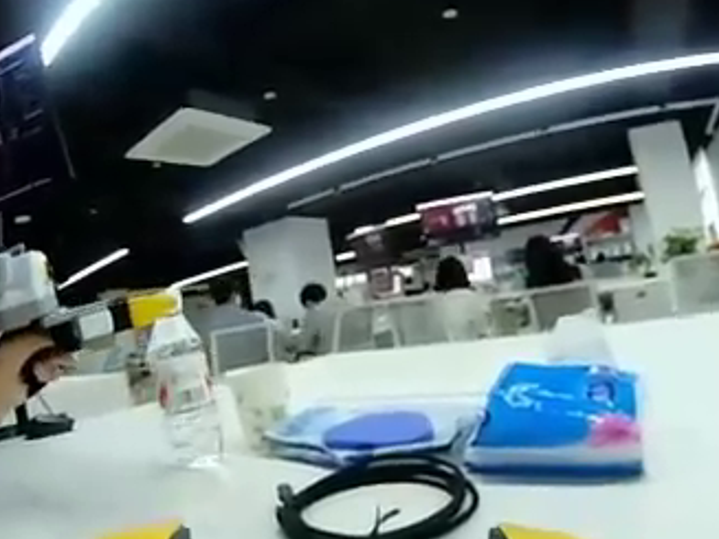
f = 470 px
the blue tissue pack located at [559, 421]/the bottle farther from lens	the bottle
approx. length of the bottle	5.8 inches
